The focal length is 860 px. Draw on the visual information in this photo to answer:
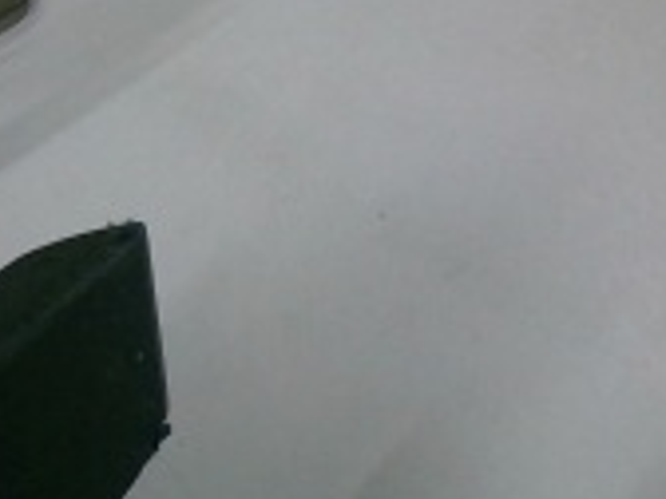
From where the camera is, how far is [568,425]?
0.138 m

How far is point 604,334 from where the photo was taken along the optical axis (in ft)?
0.480

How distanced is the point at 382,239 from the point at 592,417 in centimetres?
5.0

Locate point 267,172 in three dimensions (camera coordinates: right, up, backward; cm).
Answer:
(-1.2, 1.5, -17.2)

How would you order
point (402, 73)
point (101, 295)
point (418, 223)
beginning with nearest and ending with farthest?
point (101, 295) < point (418, 223) < point (402, 73)

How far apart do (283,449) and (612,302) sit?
62 mm

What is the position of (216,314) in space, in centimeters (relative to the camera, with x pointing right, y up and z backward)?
(-1.9, -1.1, -15.5)

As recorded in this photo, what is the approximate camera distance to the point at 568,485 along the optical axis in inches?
5.21

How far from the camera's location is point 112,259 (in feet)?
0.279

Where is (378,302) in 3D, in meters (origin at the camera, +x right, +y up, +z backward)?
(0.009, -0.009, -0.154)

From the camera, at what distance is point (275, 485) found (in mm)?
137

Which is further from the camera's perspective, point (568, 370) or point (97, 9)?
point (97, 9)

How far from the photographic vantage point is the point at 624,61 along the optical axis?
0.185m

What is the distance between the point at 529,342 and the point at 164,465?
61mm

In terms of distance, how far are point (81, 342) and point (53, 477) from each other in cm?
1.1

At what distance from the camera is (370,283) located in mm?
156

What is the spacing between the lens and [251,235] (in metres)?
0.164

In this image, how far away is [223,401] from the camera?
14.5cm

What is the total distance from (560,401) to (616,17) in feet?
0.328

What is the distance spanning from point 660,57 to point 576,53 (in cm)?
1.9

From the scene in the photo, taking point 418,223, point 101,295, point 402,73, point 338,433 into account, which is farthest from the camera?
point 402,73

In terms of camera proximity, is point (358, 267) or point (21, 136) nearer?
point (358, 267)
